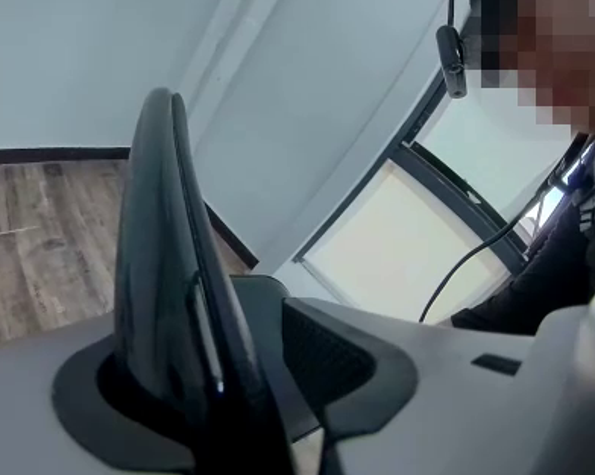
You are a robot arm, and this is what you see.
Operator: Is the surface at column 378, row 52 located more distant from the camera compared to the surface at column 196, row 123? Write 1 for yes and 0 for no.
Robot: 0
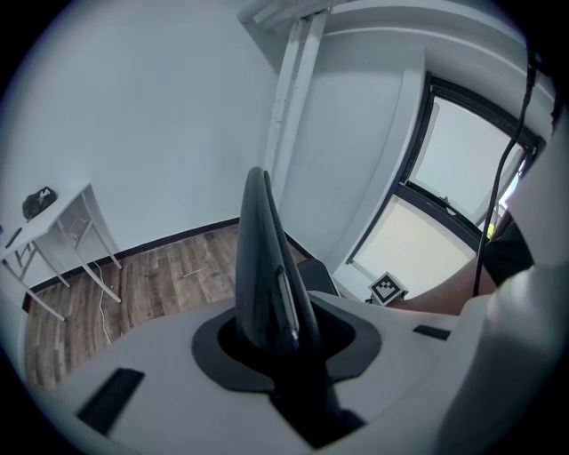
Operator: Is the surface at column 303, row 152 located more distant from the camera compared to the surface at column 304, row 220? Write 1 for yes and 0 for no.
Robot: 0
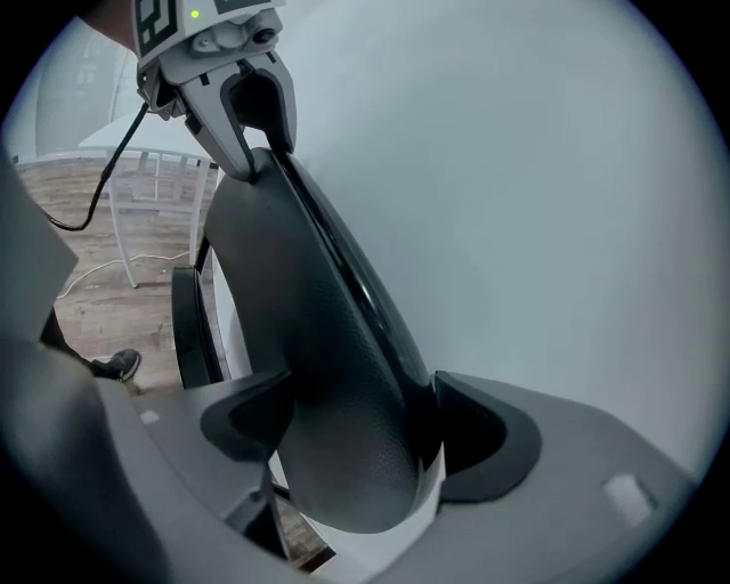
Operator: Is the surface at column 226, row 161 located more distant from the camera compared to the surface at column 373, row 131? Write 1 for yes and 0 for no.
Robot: 0
